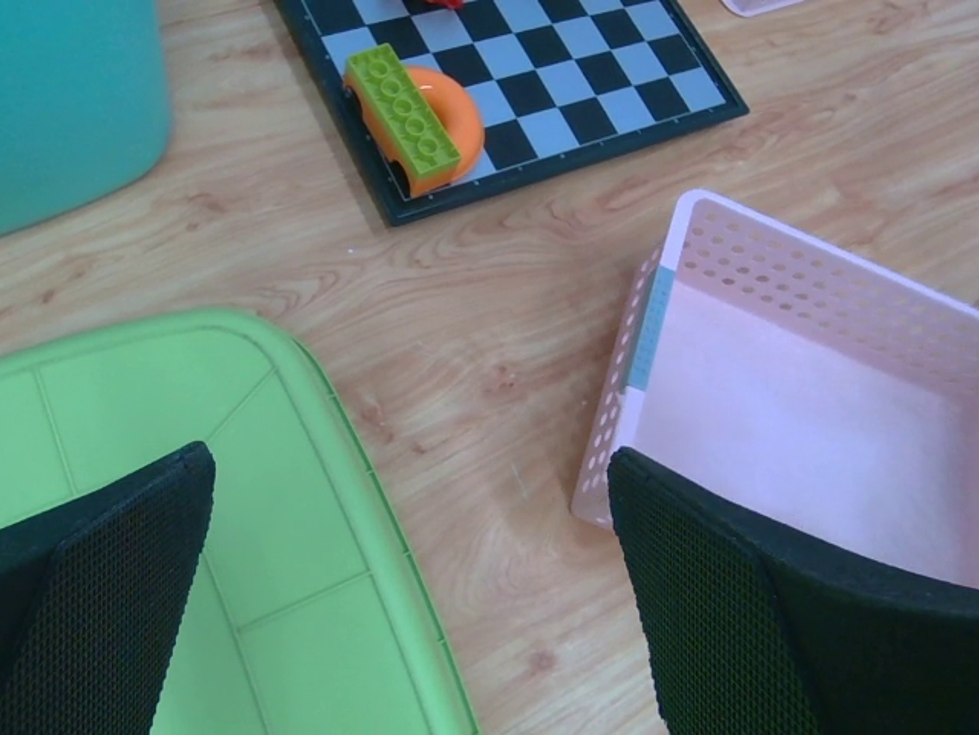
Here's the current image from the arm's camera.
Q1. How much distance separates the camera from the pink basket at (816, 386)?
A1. From the lens, the pink basket at (816, 386) is about 47.0 centimeters away.

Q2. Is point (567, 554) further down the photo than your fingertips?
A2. Yes.

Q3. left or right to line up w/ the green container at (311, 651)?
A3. In the photo, the green container at (311, 651) is found to the left of the gripper.

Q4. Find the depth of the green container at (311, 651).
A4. The camera sees the green container at (311, 651) at a depth of 28.7 centimeters.

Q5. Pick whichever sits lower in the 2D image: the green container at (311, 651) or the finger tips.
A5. The green container at (311, 651) is lower in the 2D image.

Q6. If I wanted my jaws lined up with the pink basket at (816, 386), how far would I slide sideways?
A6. Relative to the jaws, the side-to-side position of the pink basket at (816, 386) is 28.7 centimeters right.

